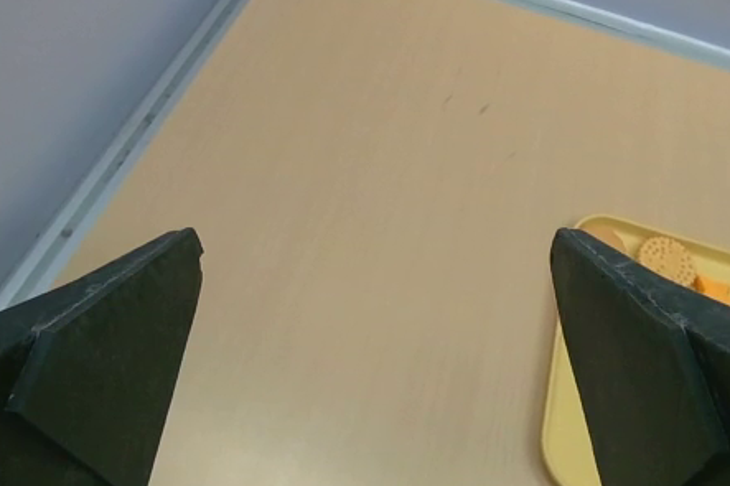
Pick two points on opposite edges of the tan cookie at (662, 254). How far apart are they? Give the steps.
Actual size ~ 4.7 cm
Edges: (641, 244), (696, 271)
Apparent size = sqrt((696 - 641)**2 + (271 - 244)**2) = 61 px
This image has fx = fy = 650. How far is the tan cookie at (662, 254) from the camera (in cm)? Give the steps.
Distance = focal length * actual size / apparent size = 650 * 4.7 / 61 = 50.1 cm
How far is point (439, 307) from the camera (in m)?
0.474
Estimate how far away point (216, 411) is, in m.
0.412
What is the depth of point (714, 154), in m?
0.599
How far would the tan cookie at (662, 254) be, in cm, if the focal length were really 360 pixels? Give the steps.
Distance = focal length * actual size / apparent size = 360 * 4.7 / 61 = 27.7 cm
